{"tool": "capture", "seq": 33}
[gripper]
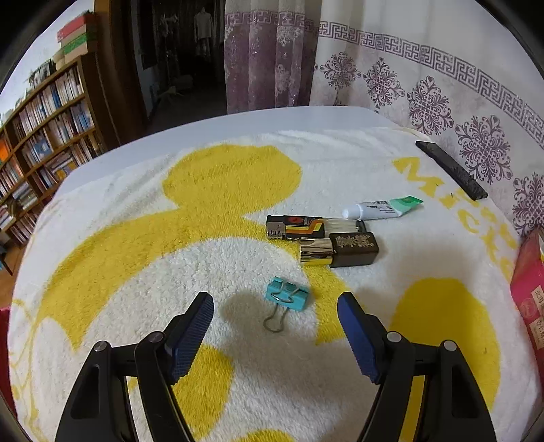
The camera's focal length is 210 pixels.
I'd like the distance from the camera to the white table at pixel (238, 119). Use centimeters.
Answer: 34.8
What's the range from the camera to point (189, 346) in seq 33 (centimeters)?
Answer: 7.8
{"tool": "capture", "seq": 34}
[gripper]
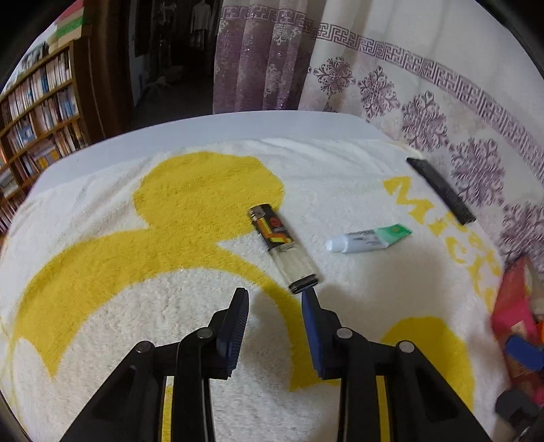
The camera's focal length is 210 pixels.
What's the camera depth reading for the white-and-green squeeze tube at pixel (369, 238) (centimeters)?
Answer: 17.8
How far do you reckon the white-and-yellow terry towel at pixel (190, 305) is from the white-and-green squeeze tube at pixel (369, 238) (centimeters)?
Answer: 15.8
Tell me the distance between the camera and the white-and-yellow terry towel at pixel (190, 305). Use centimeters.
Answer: 12.8
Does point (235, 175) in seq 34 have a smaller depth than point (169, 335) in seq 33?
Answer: No.
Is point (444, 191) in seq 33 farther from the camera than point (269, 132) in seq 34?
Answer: No.
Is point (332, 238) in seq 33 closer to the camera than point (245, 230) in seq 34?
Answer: Yes.
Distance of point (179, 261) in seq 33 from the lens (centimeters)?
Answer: 15.0
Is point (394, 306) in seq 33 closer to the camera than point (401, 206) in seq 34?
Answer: Yes.
